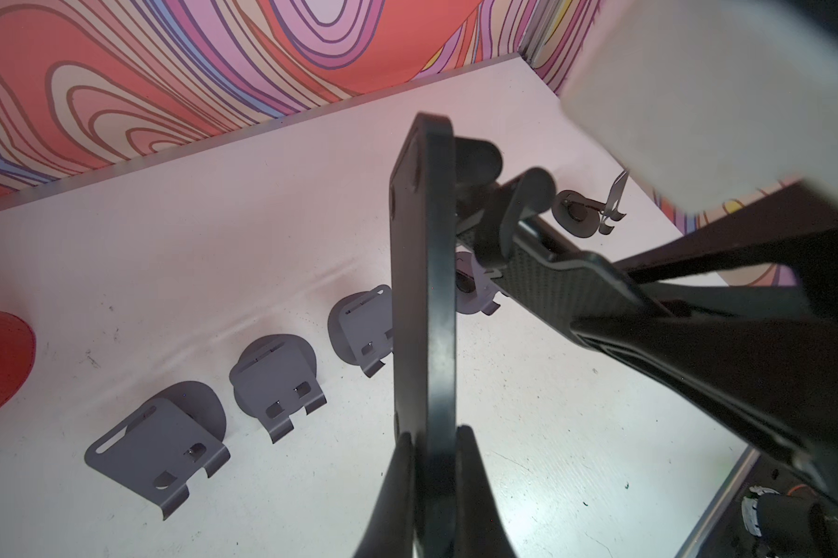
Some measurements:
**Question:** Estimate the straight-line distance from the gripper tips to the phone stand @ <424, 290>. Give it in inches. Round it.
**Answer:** The Euclidean distance from the gripper fingertips to the phone stand @ <424, 290> is 2 inches.

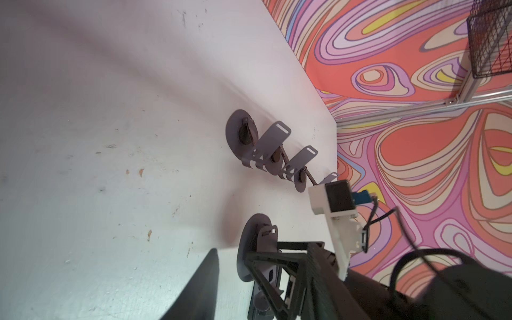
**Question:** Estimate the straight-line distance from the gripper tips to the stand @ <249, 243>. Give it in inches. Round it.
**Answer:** The Euclidean distance from the gripper fingertips to the stand @ <249, 243> is 6 inches.

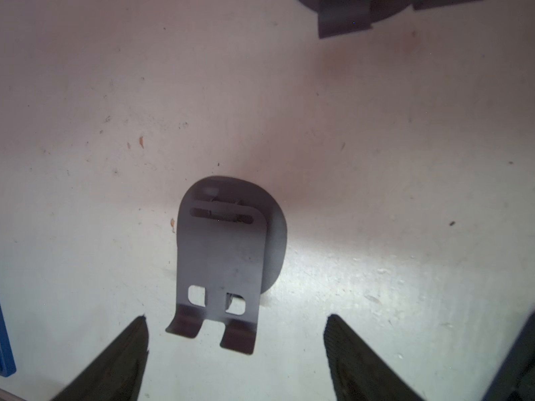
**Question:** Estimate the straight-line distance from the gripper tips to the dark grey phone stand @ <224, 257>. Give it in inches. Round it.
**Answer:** The Euclidean distance from the gripper fingertips to the dark grey phone stand @ <224, 257> is 2 inches.

